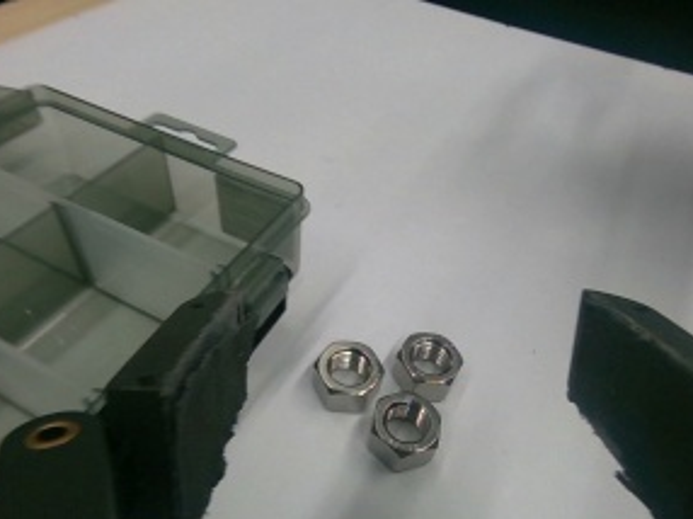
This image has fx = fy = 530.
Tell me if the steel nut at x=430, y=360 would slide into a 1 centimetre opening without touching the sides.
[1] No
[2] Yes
[1] No
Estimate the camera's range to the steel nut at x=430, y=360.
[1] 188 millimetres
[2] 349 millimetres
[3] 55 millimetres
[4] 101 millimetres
[1] 188 millimetres
